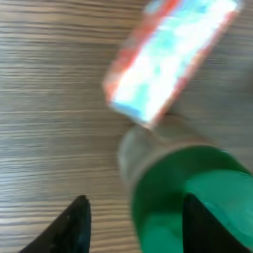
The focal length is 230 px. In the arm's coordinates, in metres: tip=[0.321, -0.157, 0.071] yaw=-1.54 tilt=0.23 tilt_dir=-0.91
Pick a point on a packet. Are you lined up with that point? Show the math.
Packet: at (169, 56)
Going straight down, the gripper lands at: (127, 177)
Offset right in the picture ≈ 0.021 m
Offset up in the picture ≈ 0.059 m
Picture right, in the arm's axes = (cos(yaw), sin(yaw)) = (cos(-1.54), sin(-1.54)) = (0.031, -1.000)
Picture up, in the arm's axes = (-sin(yaw), cos(yaw)) = (1.000, 0.031)
Move = offset right * picture right + offset up * picture up = 0.021 * (0.031, -1.000) + 0.059 * (1.000, 0.031) = (0.060, -0.019) m
Goal = tip + move = (0.321, -0.157) + (0.060, -0.019) = (0.381, -0.176) m
Distance to move = sqrt(0.060^2 + (-0.019)^2) = 0.063 m
Lined up (within 0.02 m)? 0.063 >= 0.02, so no
